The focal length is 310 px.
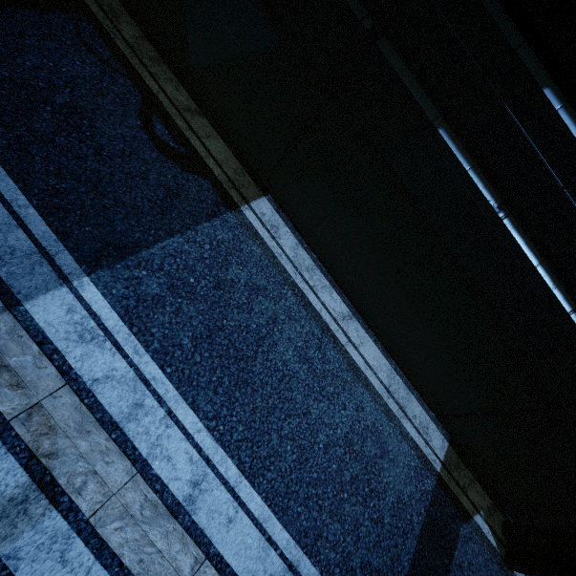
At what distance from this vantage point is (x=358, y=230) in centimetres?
541

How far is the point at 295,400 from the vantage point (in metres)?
4.78

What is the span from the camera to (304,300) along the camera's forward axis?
5.66 m

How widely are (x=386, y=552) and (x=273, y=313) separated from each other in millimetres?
4047

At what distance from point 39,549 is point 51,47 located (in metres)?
6.65

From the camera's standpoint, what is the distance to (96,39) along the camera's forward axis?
5301 millimetres

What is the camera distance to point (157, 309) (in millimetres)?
4148

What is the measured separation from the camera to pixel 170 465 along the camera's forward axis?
140 inches

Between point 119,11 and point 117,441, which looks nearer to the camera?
point 117,441

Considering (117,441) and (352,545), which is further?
(352,545)

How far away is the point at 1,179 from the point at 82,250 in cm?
124

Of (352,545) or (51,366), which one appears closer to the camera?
(51,366)

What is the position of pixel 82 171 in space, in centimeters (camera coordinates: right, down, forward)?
(-291, -165, 429)

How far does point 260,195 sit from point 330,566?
6.06 metres

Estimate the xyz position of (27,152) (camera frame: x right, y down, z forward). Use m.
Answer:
(-3.44, -1.79, 3.98)

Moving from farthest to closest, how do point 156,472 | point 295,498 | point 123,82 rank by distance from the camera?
point 123,82 → point 295,498 → point 156,472

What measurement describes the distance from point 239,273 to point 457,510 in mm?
6027

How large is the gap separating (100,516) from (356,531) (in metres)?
3.53

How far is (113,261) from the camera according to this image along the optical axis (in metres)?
4.07

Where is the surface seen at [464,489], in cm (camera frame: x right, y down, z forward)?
(351, 402, 611)

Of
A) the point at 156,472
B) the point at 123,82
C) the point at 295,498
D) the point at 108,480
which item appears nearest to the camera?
the point at 108,480

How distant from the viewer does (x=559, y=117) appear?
3183 mm

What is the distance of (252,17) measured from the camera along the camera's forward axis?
473 centimetres
